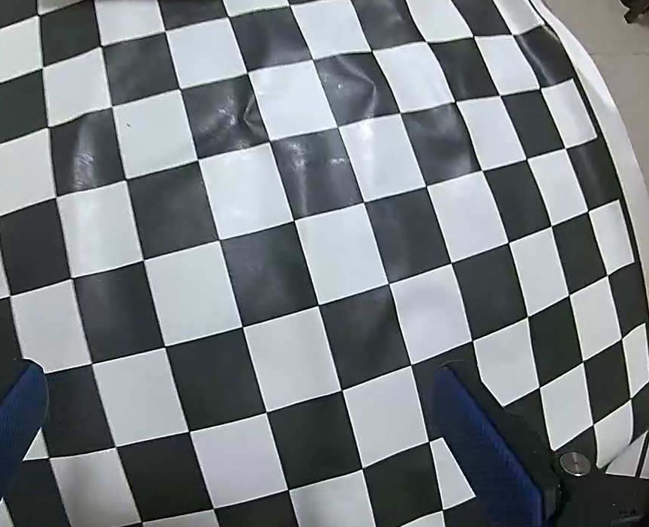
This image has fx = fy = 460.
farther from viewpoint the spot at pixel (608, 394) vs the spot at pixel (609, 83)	spot at pixel (609, 83)
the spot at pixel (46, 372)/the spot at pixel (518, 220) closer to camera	spot at pixel (46, 372)
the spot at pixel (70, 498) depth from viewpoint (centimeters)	18.8
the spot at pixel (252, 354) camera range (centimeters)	21.6
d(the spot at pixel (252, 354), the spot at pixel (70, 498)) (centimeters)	12.3
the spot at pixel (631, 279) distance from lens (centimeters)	26.9
